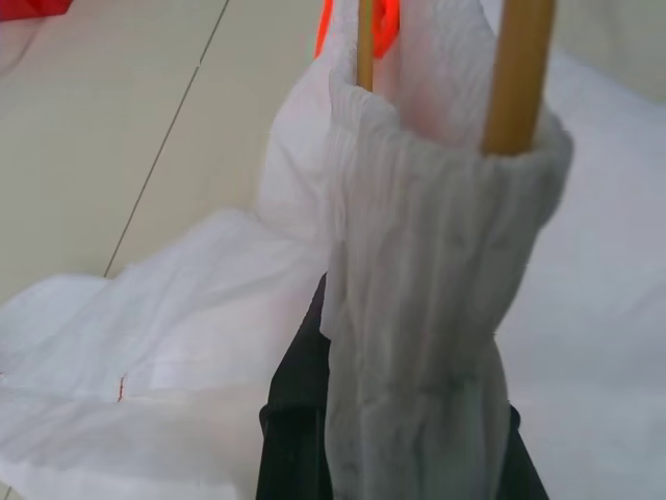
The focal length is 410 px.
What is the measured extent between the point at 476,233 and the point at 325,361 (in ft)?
0.104

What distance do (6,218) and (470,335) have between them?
0.343m

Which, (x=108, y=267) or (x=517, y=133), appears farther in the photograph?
(x=108, y=267)

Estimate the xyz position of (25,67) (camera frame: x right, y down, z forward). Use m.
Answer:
(-0.283, -0.171, 0.372)

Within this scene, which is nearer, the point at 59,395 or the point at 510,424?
the point at 510,424

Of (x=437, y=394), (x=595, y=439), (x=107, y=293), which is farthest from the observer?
(x=107, y=293)

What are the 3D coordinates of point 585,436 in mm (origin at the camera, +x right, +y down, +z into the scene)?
(97, 71, 157)

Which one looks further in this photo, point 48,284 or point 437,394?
point 48,284

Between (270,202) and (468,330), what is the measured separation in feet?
0.505

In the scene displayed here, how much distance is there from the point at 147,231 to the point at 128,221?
21 mm

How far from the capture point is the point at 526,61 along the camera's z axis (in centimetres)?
5.9

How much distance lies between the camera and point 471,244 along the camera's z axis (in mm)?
65

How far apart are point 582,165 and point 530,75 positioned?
0.172 m

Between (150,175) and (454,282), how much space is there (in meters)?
0.260

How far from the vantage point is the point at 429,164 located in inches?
2.59

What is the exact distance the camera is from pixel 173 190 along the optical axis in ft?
0.864

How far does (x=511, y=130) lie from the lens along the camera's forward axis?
0.062m

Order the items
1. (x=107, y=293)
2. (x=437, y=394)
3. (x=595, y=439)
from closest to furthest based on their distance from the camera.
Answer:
(x=437, y=394) < (x=595, y=439) < (x=107, y=293)

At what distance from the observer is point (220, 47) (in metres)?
0.318

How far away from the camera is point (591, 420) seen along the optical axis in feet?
0.522

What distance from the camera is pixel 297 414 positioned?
6.1 cm

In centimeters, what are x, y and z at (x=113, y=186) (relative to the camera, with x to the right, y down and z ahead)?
(-15.1, -4.5, 28.1)

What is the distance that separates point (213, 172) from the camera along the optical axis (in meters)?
0.260
